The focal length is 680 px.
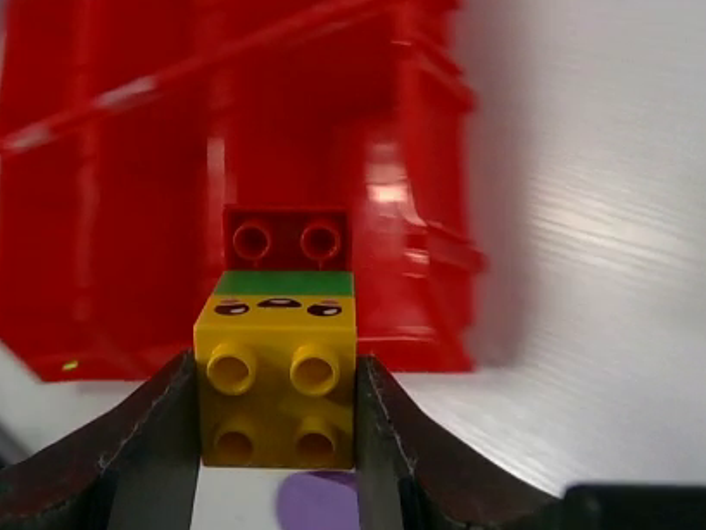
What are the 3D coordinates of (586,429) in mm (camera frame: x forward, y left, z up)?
(322, -108, -77)

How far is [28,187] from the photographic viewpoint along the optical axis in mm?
513

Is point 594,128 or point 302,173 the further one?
point 302,173

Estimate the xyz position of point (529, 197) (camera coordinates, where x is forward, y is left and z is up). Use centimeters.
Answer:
(35.3, -8.9, 3.4)

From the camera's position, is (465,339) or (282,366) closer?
(282,366)

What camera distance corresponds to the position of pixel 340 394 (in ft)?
0.436

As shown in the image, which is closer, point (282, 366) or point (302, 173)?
point (282, 366)

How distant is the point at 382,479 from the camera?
9.0 centimetres

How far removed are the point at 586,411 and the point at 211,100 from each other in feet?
0.833

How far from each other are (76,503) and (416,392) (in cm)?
31.4

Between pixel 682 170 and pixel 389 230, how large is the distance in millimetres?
150

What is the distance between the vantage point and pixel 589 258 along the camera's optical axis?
33.3 cm

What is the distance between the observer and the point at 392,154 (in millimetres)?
397

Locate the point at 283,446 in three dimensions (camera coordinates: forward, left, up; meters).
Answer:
(0.136, 0.014, -0.037)

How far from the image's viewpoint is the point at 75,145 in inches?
18.74

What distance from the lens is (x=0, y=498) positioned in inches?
2.68

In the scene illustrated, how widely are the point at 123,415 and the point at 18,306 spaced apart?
45.3 centimetres

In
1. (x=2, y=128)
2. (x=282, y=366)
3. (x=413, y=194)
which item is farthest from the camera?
(x=2, y=128)

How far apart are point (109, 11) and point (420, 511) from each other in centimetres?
47.2

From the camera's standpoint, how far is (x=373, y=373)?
126 millimetres

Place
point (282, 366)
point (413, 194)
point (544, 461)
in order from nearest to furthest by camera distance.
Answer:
point (282, 366), point (413, 194), point (544, 461)

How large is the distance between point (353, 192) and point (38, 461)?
334mm

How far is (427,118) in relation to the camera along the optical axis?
1.045 feet
